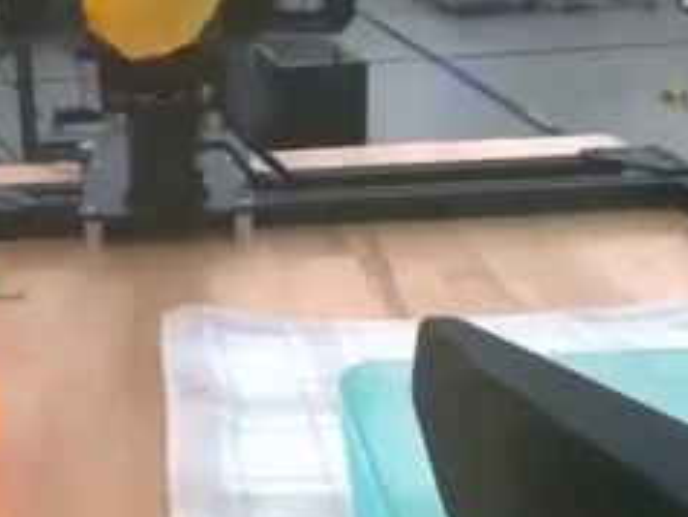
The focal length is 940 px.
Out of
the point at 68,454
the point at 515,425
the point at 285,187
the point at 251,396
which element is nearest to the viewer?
the point at 515,425

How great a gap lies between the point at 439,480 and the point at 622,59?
16.459 feet

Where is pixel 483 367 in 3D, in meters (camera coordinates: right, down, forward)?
(0.013, 0.010, 0.097)

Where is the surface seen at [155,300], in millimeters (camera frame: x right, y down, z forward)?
(-115, 26, 567)

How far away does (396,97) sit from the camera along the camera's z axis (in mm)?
4088

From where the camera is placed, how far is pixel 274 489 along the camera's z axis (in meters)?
0.397

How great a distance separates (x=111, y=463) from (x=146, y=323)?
5.33 inches

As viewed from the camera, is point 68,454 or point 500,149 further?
point 500,149

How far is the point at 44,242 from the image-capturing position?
0.650 metres

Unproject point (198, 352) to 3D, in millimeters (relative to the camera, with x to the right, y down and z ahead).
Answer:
(-76, 49, 490)

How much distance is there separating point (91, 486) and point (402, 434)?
0.445ft

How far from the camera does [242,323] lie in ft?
1.720

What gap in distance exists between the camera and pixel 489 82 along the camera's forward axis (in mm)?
4331

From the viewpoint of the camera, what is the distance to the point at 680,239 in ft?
2.227

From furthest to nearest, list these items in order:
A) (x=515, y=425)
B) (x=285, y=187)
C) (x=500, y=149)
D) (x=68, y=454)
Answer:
(x=500, y=149)
(x=285, y=187)
(x=68, y=454)
(x=515, y=425)

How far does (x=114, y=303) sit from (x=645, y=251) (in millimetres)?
340

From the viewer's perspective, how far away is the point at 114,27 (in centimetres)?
29.8

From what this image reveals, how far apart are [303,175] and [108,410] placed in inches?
12.59

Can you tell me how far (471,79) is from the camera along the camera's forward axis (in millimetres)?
4350

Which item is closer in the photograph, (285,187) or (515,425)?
(515,425)

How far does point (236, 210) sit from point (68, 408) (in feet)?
0.801

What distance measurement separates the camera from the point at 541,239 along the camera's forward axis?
0.673 metres
